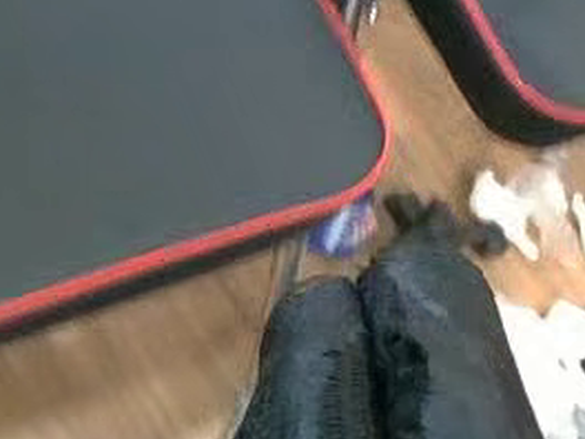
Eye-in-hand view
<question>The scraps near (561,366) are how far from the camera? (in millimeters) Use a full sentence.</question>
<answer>The estimated depth of the scraps near (561,366) from the camera is 826 millimetres.</answer>
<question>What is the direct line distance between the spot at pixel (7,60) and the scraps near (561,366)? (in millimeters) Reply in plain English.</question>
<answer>Straight-line distance, the spot at pixel (7,60) to the scraps near (561,366): 636 millimetres.</answer>
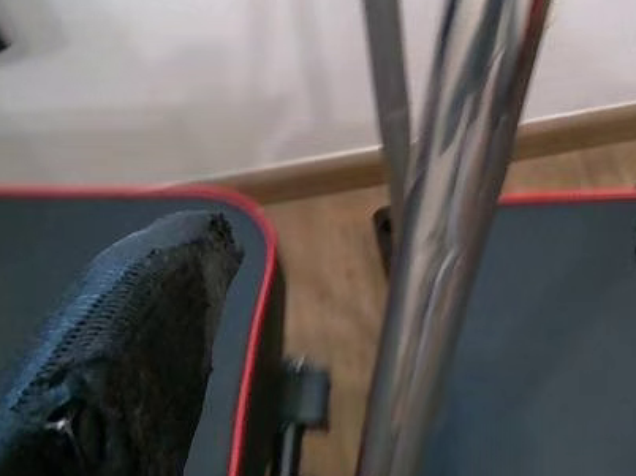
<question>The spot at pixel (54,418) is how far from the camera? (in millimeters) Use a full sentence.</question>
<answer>The estimated depth of the spot at pixel (54,418) from the camera is 62 millimetres.</answer>
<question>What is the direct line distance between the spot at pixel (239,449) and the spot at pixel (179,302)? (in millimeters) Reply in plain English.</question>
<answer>Straight-line distance, the spot at pixel (239,449) to the spot at pixel (179,302): 196 millimetres.</answer>
